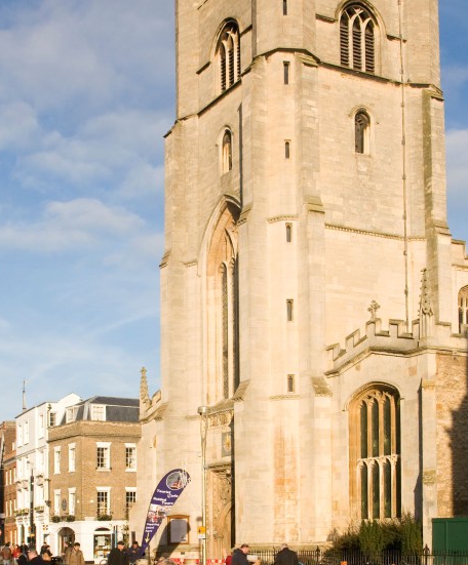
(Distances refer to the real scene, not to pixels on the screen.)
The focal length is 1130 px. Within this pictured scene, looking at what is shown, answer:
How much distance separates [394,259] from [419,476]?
12.0 meters

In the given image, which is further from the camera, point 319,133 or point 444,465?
point 319,133

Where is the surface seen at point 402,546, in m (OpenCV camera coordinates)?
(4.99, 7.80, 34.14)

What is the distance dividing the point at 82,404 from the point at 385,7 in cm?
3706

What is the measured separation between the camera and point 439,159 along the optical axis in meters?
46.5

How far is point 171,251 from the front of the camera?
164 feet

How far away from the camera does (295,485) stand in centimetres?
4065

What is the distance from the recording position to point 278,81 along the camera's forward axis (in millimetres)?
43672

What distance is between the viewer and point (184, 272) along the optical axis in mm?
49424

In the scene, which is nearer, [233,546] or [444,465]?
[444,465]

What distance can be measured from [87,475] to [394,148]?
3128 cm

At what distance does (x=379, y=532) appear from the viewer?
114 feet

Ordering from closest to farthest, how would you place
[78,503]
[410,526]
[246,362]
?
[410,526]
[246,362]
[78,503]

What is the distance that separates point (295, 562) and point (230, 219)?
67.6 ft

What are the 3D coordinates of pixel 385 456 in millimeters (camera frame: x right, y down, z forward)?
(5053, 5823, 38366)

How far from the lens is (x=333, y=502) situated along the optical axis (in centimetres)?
4027

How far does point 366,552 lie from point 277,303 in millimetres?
10903

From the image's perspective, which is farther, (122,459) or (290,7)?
(122,459)

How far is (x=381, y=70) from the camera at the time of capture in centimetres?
4748

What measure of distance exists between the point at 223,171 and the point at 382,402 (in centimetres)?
1403

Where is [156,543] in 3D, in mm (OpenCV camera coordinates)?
(-3263, 10969, 47855)

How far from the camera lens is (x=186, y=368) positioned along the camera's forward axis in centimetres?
4834

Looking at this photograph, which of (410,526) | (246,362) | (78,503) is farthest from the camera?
(78,503)
